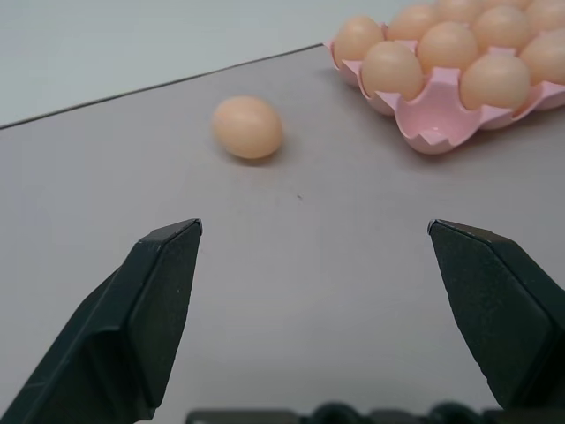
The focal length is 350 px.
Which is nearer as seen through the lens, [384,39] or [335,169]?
[335,169]

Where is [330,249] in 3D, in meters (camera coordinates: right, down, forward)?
(0.024, 0.018, 0.177)

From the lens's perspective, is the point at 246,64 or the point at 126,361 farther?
the point at 246,64

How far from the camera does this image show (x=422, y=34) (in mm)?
247

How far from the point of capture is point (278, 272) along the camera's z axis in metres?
0.169

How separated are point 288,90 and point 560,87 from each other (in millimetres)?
181

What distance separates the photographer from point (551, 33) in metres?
0.217

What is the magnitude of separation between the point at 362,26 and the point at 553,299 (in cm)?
23.9

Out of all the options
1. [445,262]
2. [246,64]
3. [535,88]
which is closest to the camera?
[445,262]

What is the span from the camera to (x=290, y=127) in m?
0.246

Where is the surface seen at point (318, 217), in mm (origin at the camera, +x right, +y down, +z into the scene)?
(20, 2, 192)

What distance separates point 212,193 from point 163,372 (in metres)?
0.145

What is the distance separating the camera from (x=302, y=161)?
0.223 metres

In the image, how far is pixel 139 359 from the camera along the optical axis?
62 mm

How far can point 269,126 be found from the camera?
0.709 feet

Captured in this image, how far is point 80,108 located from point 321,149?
7.90 inches

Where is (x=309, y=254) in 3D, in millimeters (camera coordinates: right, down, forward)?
(13, 21, 175)

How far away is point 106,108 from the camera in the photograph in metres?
0.277

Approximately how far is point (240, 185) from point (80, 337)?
0.159 metres

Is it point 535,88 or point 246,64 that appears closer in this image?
point 535,88

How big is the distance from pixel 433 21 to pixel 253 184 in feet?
0.597

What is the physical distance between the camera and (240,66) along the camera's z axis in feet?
1.004

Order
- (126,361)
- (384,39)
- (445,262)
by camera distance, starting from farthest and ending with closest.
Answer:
(384,39) > (445,262) > (126,361)
